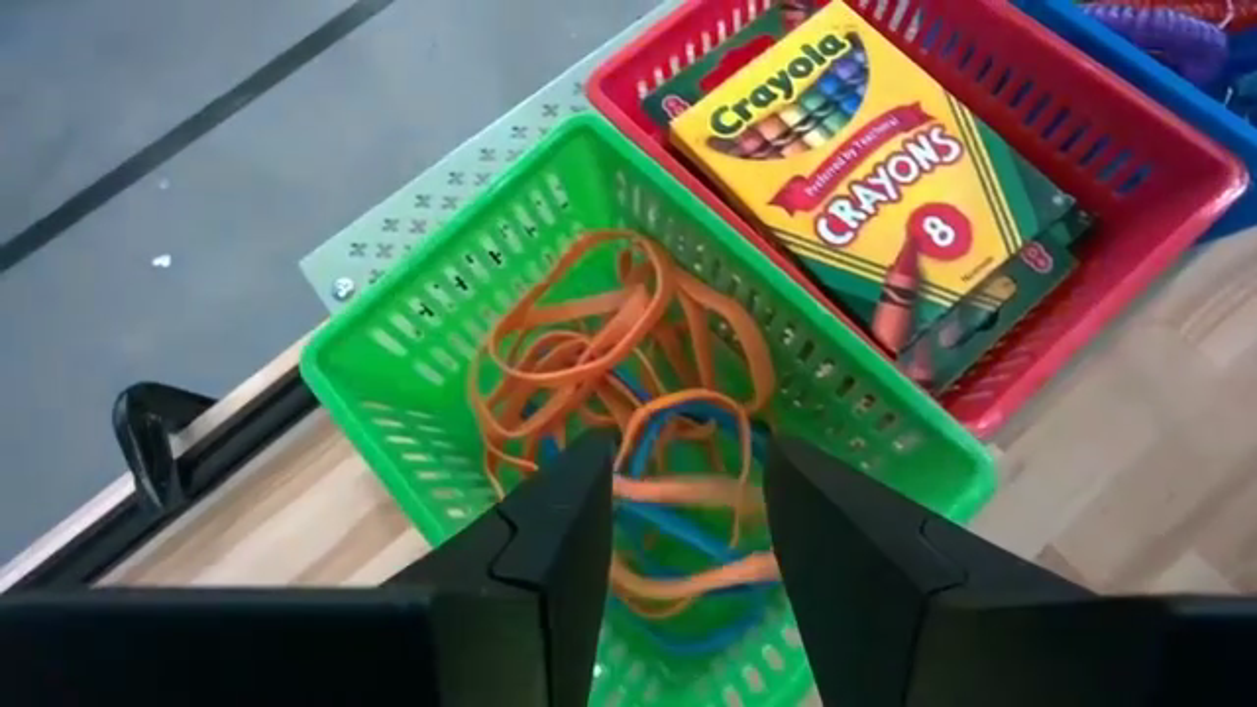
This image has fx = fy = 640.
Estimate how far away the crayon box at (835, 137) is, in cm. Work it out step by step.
Physical size ~ 9.5 cm
Edges: (753, 60), (983, 277)
Apparent size = sqrt((983 - 753)**2 + (277 - 60)**2) = 316 px
Distance from the camera = focal length * physical size / apparent size = 640 * 9.5 / 316 = 19.2 cm
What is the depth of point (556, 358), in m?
0.21
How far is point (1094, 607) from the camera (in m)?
0.04
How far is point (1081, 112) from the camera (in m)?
0.19
